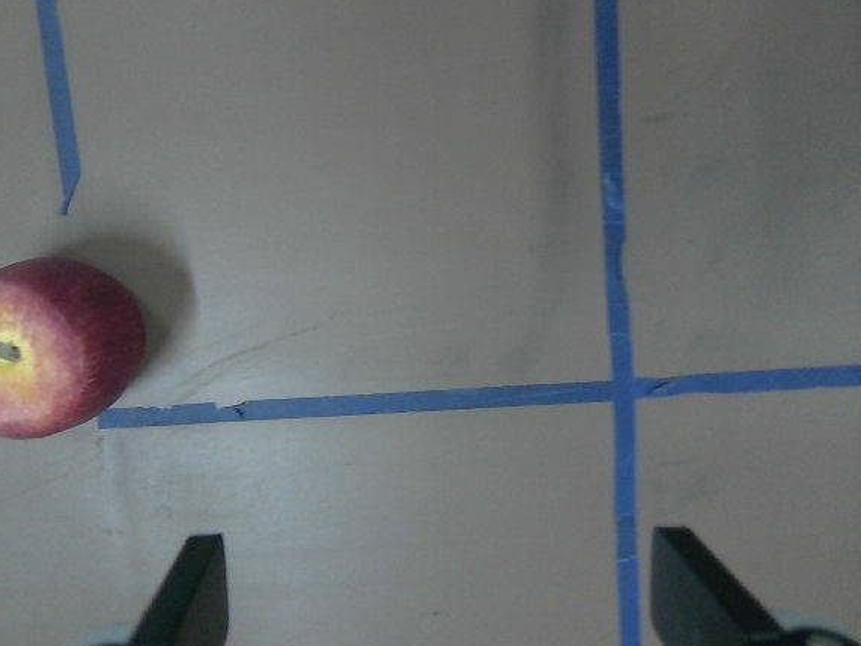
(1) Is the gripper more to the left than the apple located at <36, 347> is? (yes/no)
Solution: no
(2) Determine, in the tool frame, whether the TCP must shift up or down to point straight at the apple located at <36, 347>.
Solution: up
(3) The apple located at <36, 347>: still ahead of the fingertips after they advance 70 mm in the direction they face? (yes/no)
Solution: yes
